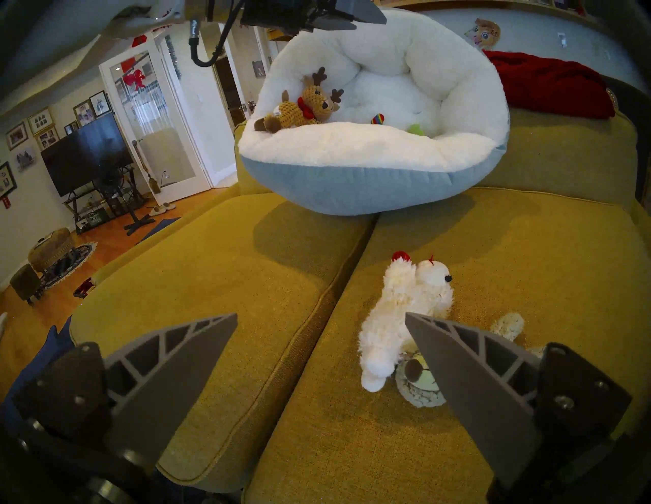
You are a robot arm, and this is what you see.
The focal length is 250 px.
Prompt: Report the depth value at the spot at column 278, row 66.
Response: 47.4 cm

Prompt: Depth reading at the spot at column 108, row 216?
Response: 347.6 cm

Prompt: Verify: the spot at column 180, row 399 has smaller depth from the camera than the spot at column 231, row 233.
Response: yes

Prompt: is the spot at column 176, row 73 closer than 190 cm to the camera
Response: no

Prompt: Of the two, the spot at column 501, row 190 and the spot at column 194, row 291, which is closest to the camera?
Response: the spot at column 194, row 291

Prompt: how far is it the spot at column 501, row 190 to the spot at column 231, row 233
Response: 60.8 cm

